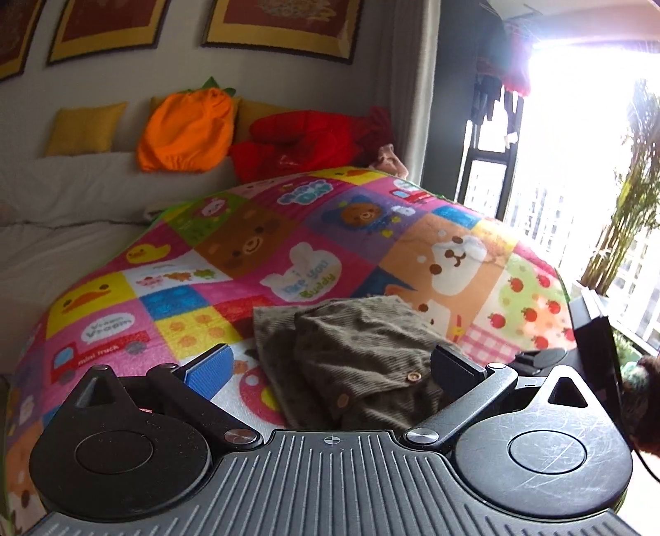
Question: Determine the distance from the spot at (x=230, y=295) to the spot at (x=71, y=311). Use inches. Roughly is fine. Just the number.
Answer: 12

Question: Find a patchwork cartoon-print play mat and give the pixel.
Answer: (x=247, y=247)

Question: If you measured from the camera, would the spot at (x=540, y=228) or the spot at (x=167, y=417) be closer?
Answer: spot at (x=167, y=417)

